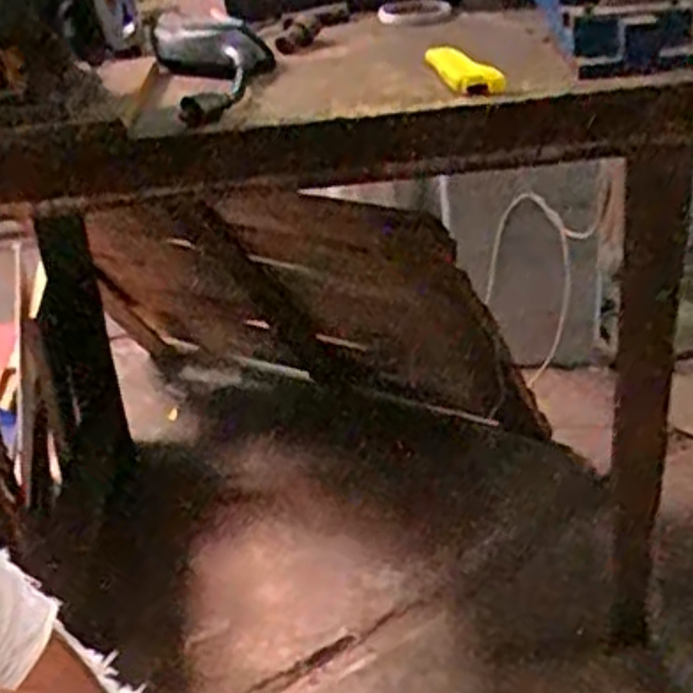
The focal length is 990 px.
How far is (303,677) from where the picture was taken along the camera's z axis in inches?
54.16

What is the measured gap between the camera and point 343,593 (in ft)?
4.860

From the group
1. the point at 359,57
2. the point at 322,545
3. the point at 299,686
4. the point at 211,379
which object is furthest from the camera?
the point at 211,379

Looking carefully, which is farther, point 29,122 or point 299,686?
point 299,686

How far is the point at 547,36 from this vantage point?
1010mm

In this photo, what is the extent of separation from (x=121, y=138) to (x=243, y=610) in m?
0.804

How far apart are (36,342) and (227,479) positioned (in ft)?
1.306

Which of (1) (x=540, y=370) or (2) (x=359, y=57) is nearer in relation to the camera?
(2) (x=359, y=57)

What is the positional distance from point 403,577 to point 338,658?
0.510 feet

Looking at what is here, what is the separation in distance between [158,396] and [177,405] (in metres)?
0.064

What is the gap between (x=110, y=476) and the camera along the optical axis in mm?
1622

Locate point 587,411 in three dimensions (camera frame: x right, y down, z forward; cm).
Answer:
(44.4, 11.9, 180.9)

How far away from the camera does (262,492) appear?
1659 millimetres

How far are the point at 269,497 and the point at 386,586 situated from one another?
272mm

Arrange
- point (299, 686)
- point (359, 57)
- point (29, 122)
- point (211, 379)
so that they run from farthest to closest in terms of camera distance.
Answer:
point (211, 379)
point (299, 686)
point (359, 57)
point (29, 122)

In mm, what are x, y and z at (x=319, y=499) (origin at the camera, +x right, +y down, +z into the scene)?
(-44, 247, 1595)

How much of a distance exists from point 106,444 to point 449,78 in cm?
94.7

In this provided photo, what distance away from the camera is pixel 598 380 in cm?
172.0

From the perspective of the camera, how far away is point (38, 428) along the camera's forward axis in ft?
5.038

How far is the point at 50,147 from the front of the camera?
92.3 centimetres

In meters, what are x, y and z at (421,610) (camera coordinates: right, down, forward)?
(0.108, 0.379, 1.409)

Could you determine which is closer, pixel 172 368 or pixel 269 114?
pixel 269 114

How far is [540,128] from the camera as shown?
89.4cm
